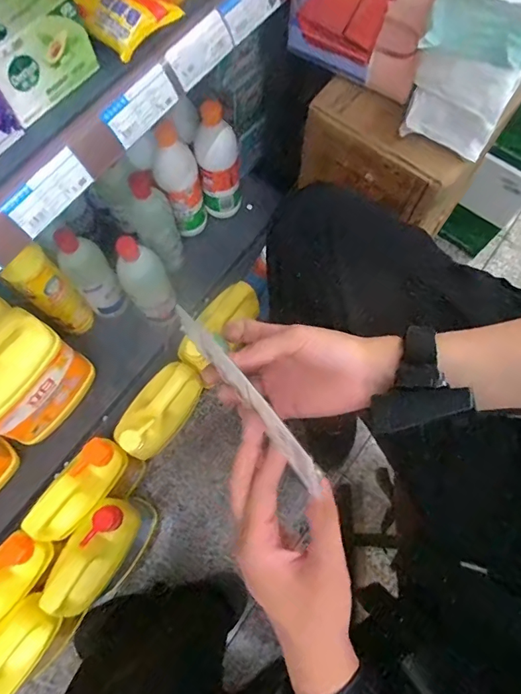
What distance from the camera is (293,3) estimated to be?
1.844ft

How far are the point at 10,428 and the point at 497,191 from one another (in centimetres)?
85.1

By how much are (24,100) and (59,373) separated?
1.154 ft

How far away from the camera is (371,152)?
1.981ft

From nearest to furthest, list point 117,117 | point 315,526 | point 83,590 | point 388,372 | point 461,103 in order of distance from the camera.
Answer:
point 315,526 → point 388,372 → point 117,117 → point 461,103 → point 83,590

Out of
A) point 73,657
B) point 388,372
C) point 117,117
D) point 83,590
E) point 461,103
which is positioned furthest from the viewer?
point 73,657

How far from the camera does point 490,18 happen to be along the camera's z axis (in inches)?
17.40

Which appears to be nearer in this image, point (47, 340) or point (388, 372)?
point (388, 372)

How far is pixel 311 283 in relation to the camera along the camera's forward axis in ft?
2.798

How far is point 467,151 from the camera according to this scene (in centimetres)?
57.1

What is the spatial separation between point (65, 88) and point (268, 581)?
430 millimetres

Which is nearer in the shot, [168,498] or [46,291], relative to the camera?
[46,291]

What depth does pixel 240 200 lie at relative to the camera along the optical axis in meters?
0.832

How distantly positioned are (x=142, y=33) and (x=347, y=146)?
0.311m

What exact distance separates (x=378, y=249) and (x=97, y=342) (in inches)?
19.24

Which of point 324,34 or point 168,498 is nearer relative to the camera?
point 324,34

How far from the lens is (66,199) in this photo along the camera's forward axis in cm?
41.4

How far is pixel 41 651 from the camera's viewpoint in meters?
0.584

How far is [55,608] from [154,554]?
234 mm

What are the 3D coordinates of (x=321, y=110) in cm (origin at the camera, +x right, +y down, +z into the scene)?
(8.1, -31.4, 61.5)

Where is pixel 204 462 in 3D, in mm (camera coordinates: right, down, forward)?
(-100, 207, 831)

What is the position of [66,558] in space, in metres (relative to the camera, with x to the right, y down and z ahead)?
(-0.239, 0.261, 0.572)

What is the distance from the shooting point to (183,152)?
2.281 ft
